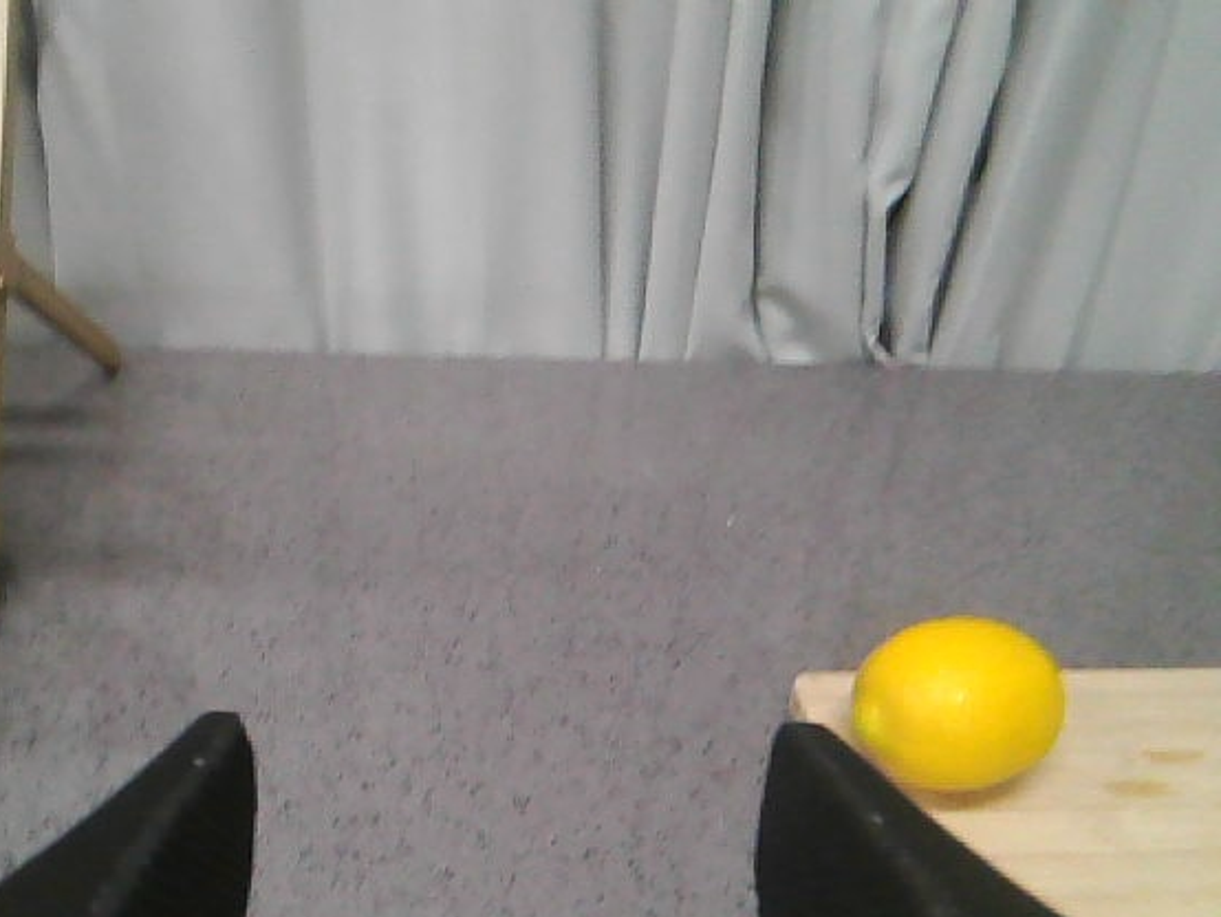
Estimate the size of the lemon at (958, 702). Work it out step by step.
True size ≈ 6.7 cm
Edge pixels: (958, 616), (958, 790)
Size in the image = 790 - 616 = 174 px
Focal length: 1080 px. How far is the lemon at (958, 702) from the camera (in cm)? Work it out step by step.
Distance from the camera = focal length × true size / size in the image = 1080 × 6.7 / 174 = 41.6 cm
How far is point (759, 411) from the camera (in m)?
0.72
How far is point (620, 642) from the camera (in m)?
0.54
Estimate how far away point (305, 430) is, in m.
0.68
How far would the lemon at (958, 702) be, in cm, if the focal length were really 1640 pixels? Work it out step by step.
Distance from the camera = focal length × true size / size in the image = 1640 × 6.7 / 174 = 63.1 cm
